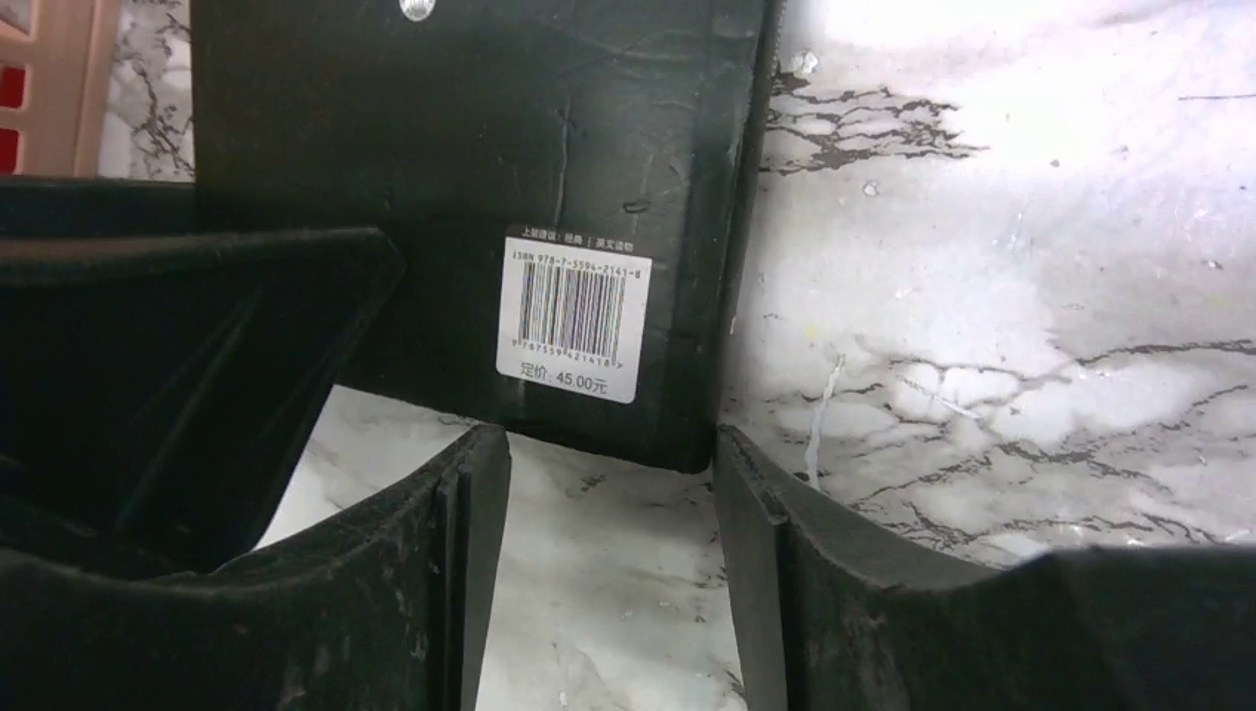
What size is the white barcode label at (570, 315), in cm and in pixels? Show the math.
Real span ≈ 3.1 cm
Edges: (562, 388), (579, 248)
Span in the image = √((579 - 562)² + (388 - 248)²) = 141 px
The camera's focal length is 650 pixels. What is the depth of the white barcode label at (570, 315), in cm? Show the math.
Distance from the camera = focal length · real span / span in the image = 650 · 3.1 / 141 = 14.3 cm
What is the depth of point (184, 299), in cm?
10.9
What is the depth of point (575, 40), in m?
0.132
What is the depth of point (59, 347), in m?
0.094
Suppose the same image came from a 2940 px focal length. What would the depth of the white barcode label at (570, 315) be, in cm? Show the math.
Distance from the camera = focal length · real span / span in the image = 2940 · 3.1 / 141 = 64.6 cm
